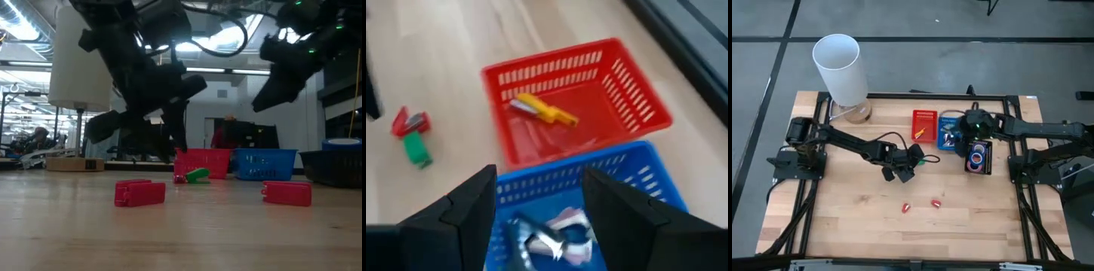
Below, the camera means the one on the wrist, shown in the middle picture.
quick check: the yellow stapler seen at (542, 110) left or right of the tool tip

right

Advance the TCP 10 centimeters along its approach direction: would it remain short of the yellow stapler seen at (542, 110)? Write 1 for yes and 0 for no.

1

